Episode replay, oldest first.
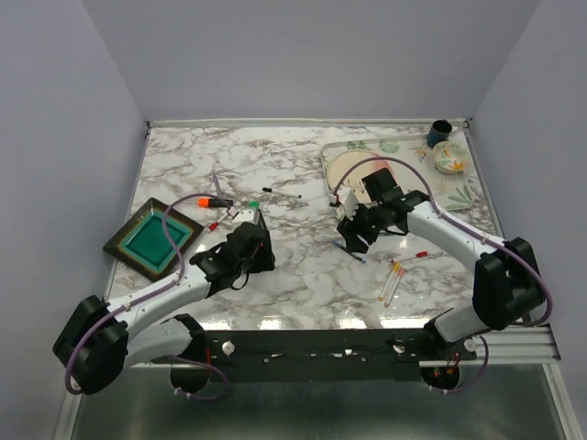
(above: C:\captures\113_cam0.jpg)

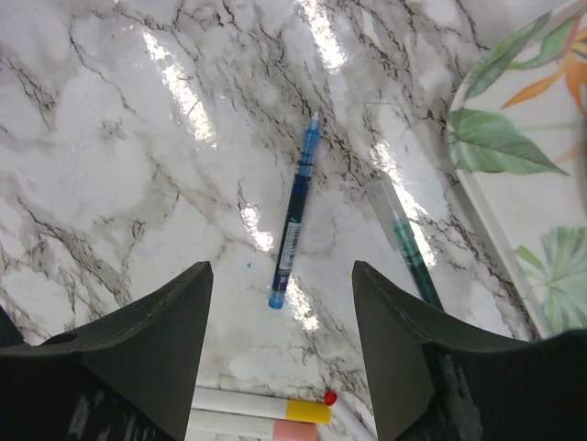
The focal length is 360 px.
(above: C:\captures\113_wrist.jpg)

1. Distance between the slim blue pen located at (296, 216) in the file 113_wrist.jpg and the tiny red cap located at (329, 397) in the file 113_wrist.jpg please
roughly 13.2 centimetres
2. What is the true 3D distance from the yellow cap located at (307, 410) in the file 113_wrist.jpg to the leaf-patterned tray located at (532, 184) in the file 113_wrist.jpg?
roughly 19.9 centimetres
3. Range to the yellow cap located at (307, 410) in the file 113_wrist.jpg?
roughly 24.5 centimetres
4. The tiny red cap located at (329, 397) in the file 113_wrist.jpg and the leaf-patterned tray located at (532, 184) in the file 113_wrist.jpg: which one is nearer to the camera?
the leaf-patterned tray
